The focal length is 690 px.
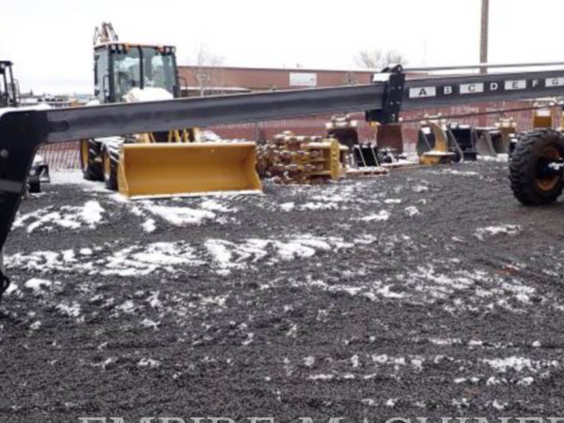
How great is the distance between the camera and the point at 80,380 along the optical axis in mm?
4250

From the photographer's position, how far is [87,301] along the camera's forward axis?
19.3 ft

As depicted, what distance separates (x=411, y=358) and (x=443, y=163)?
1309 centimetres

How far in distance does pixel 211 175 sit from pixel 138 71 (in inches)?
141

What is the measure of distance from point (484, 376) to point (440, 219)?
5.52 meters

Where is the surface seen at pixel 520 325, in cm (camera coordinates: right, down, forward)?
(180, 86, 505)

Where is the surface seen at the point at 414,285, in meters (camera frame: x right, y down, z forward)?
(1.21, 0.68, 6.20)

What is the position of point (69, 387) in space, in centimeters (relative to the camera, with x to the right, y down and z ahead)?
(-126, 105, 414)

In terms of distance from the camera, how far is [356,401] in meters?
3.84

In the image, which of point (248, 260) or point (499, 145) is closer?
point (248, 260)

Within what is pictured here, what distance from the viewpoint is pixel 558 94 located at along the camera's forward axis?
9401 millimetres

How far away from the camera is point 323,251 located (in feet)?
25.1

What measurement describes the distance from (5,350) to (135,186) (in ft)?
23.6

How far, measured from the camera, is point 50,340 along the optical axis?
4.94 metres

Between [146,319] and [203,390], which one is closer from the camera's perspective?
[203,390]

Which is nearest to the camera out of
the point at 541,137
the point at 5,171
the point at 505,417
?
the point at 505,417

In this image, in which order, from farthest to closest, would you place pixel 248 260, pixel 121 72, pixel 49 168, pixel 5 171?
1. pixel 49 168
2. pixel 121 72
3. pixel 248 260
4. pixel 5 171

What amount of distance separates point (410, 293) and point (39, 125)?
10.7 ft

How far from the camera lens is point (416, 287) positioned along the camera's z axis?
20.1 feet

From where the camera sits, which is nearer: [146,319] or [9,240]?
[146,319]

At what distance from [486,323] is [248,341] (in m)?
1.80

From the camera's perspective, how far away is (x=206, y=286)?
20.6 ft

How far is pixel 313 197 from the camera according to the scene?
11.8 meters
